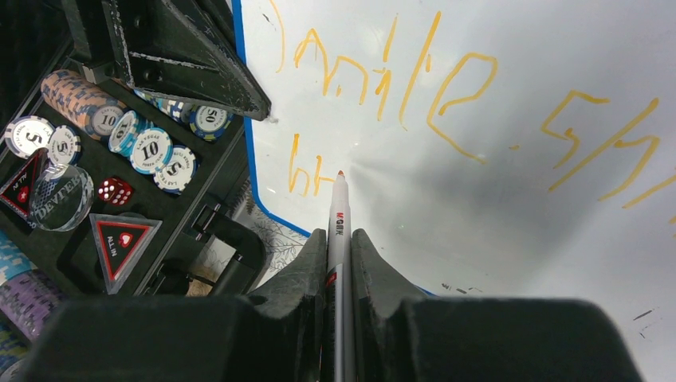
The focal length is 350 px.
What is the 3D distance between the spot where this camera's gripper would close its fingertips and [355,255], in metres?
0.036

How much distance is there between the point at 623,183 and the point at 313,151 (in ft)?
0.492

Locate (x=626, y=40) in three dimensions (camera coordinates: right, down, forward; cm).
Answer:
(9.3, -5.0, 11.1)

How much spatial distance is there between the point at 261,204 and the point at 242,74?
113mm

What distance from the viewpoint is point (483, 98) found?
0.142m

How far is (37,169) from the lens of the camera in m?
0.305

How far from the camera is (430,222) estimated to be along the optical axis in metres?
0.197

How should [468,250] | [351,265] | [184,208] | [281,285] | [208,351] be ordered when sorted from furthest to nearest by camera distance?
[184,208]
[468,250]
[351,265]
[281,285]
[208,351]

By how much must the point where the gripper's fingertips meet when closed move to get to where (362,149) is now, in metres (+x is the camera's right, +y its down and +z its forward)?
(0.012, -0.043, 0.040)

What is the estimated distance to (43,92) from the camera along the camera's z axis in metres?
0.307

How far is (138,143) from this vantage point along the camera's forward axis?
0.288 m

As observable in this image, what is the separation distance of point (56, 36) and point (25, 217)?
18.0 cm

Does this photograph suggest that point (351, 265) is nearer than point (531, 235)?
Yes

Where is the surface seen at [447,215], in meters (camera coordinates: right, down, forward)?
(0.058, 0.011, 0.187)

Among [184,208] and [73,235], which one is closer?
[184,208]

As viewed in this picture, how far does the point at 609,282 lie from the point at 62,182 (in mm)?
391

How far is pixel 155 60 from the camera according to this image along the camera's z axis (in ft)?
0.655

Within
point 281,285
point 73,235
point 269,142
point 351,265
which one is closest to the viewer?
point 281,285

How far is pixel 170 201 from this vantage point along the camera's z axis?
10.79 inches

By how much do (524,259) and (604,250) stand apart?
0.114ft

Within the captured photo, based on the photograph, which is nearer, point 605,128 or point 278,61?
point 605,128

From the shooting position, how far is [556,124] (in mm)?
135

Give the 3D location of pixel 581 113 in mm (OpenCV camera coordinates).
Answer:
(90, -31, 128)

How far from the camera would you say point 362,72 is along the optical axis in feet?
0.530

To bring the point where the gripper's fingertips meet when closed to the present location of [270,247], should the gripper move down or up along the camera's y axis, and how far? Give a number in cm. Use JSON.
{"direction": "down", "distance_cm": 2.8}

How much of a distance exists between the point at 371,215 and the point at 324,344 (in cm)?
12.7

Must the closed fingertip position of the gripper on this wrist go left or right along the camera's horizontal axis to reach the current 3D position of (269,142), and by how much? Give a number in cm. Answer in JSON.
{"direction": "left", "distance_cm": 4.6}
